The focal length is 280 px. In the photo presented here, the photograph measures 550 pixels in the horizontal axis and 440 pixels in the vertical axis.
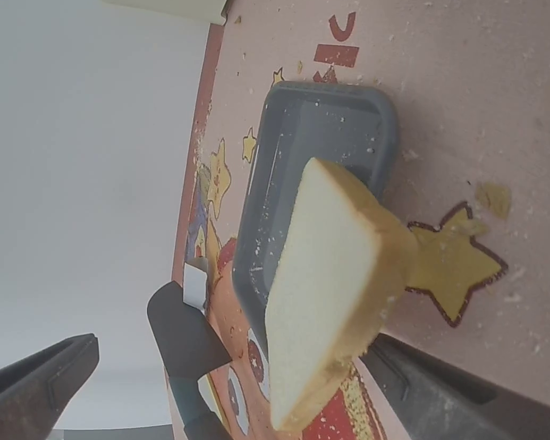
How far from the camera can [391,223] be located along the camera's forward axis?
7.2 centimetres

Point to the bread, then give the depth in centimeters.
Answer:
(331, 285), 9.0 centimeters

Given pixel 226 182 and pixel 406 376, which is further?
pixel 226 182

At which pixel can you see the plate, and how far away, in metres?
[331, 121], 0.130 metres

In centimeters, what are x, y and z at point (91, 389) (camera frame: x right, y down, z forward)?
(-68.1, 67.6, 83.1)

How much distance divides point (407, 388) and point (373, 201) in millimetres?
59

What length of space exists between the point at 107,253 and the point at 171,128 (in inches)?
12.24

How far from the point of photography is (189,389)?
0.696ft

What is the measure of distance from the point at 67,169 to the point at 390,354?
518 millimetres

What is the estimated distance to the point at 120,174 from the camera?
44.1 cm

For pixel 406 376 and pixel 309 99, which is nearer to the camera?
pixel 406 376

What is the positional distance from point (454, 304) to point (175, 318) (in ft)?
0.946

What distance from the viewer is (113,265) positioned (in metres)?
0.548

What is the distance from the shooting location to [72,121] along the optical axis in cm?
35.3

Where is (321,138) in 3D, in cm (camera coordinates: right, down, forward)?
(2.4, -4.0, 13.7)

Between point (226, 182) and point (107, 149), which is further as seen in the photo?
point (107, 149)

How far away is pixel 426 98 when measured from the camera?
91 millimetres

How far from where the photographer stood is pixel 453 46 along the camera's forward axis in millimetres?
79

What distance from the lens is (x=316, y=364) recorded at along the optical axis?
0.286 ft
